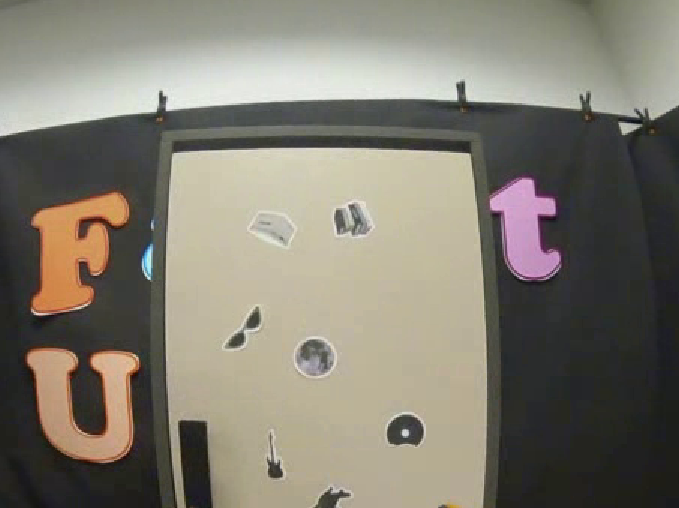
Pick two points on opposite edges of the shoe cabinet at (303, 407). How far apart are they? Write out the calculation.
Actual size ~ 34.5 cm
Edges: (167, 410), (497, 403)
Size in the image = sqrt((497 - 167)**2 + (410 - 403)**2) = 330 px
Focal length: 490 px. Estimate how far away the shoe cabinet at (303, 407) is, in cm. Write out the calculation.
Depth = focal length * actual size / size in the image = 490 * 34.5 / 330 = 51.2 cm
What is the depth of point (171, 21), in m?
1.675
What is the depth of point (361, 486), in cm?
47.8
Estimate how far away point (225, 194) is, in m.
0.502
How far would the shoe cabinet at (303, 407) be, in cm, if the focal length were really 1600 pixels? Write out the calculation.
Depth = focal length * actual size / size in the image = 1600 * 34.5 / 330 = 167.3 cm
